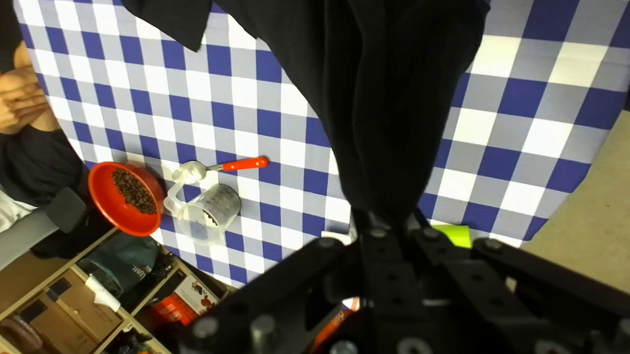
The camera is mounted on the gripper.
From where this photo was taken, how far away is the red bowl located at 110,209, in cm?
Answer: The range from the camera to the red bowl located at 110,209 is 74.2 centimetres.
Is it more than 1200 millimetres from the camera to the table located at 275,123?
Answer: No.
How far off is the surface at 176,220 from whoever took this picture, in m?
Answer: The camera is separated from the surface at 176,220 by 0.754 metres.
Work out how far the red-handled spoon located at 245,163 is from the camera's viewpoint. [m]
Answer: The red-handled spoon located at 245,163 sits 0.601 metres from the camera.
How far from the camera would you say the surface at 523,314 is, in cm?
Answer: Measured from the camera, the surface at 523,314 is 8.1 centimetres away.
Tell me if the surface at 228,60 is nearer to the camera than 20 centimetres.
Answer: No.
